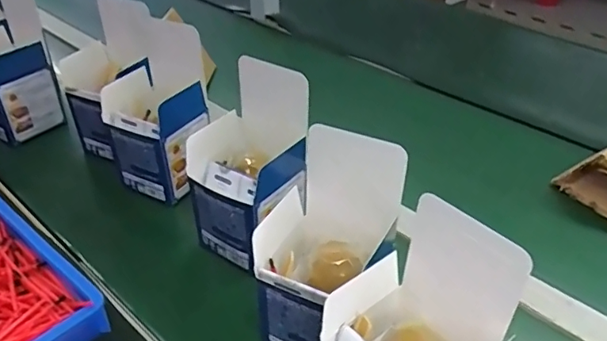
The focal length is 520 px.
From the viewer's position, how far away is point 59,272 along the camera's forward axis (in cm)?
45.5

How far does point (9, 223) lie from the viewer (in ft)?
1.622

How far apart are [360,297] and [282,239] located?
9.2cm

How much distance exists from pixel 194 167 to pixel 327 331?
23.2 cm

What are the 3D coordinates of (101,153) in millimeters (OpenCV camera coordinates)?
(-261, -22, 677)

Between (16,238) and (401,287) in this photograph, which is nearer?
(401,287)

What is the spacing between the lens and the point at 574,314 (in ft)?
1.575

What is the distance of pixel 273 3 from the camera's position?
1028mm

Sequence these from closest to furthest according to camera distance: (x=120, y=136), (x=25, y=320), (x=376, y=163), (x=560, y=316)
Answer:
1. (x=376, y=163)
2. (x=25, y=320)
3. (x=560, y=316)
4. (x=120, y=136)

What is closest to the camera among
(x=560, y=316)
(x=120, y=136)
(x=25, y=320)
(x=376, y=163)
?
(x=376, y=163)

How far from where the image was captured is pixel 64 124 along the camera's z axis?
29.38 inches

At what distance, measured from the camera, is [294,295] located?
1.285ft

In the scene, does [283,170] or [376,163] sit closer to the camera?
[376,163]

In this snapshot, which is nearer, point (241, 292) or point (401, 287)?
point (401, 287)

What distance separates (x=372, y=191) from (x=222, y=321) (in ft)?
0.704

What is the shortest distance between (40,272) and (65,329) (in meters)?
0.075

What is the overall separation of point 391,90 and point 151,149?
363 mm

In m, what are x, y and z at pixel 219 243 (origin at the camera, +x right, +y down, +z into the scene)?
(-0.083, 0.073, 0.522)

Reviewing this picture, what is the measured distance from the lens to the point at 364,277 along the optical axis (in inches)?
14.10

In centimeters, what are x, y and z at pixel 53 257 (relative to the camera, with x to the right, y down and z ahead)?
(-22.5, 7.8, 47.2)

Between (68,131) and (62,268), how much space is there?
0.370 meters

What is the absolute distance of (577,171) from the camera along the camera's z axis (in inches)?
23.68

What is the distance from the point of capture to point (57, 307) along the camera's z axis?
1.427 feet
